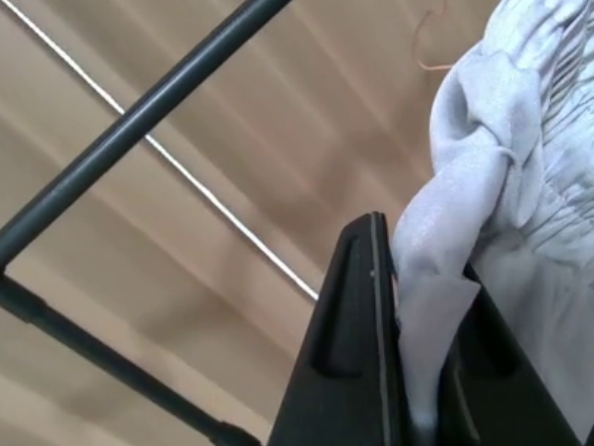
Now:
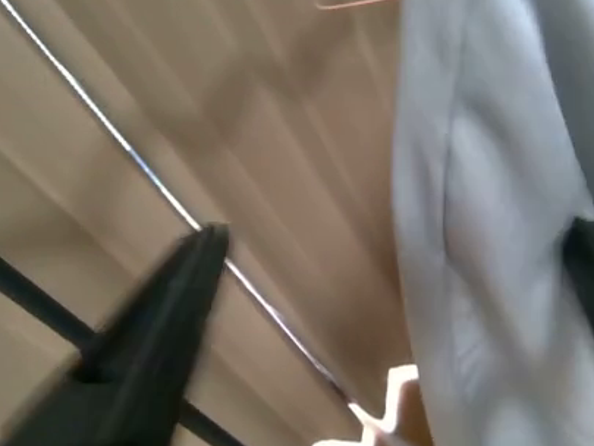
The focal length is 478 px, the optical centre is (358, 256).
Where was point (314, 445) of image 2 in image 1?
out of view
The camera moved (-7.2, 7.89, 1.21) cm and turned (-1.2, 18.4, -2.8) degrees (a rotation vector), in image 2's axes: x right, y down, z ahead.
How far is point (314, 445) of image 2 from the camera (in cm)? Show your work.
In image 1: out of view, so can't triangulate
Estimated depth ≈ 104.8 cm
